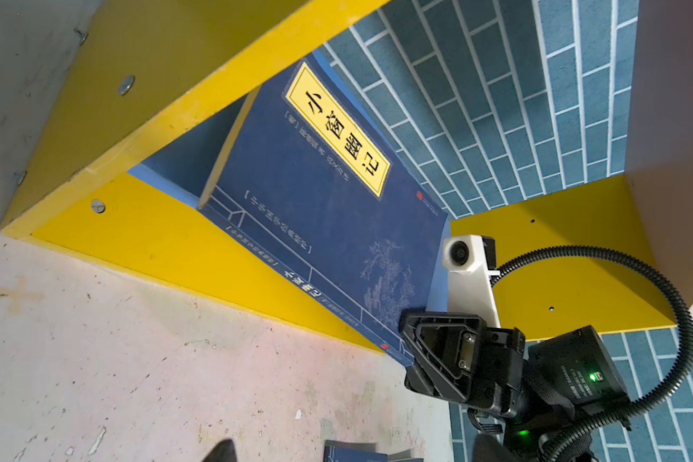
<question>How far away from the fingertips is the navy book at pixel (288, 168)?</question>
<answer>approximately 15.0 cm</answer>
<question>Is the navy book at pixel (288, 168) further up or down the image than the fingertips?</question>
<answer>up</answer>
